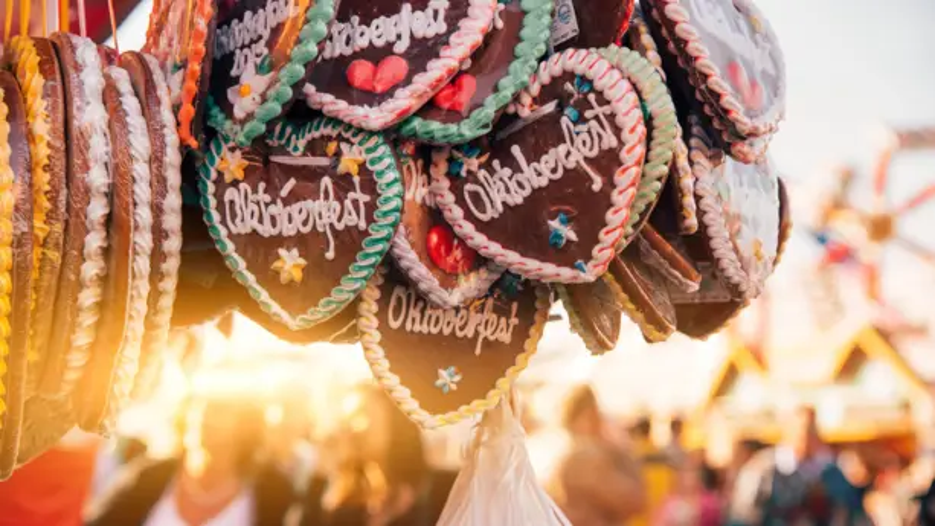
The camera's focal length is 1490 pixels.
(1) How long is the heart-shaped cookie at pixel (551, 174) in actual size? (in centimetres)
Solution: At its longest, the heart-shaped cookie at pixel (551, 174) measures roughly 13.5 cm.
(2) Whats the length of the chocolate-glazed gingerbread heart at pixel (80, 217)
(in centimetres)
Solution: The overall length of the chocolate-glazed gingerbread heart at pixel (80, 217) works out to 18.4 cm.
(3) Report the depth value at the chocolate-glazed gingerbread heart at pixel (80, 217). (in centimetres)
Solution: The range from the camera to the chocolate-glazed gingerbread heart at pixel (80, 217) is 77.4 cm.
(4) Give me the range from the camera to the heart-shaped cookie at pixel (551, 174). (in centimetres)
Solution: The heart-shaped cookie at pixel (551, 174) sits 87.9 cm from the camera.
